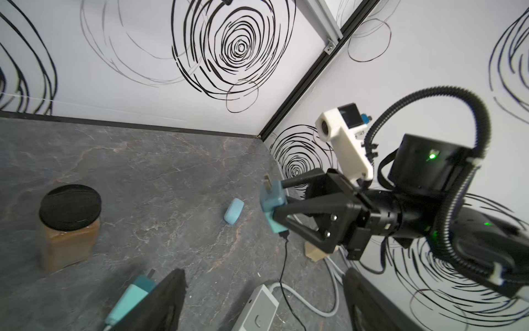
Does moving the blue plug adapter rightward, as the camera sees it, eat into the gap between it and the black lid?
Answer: No
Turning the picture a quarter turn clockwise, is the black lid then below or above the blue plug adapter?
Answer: Above
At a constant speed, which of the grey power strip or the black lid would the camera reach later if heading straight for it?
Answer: The grey power strip
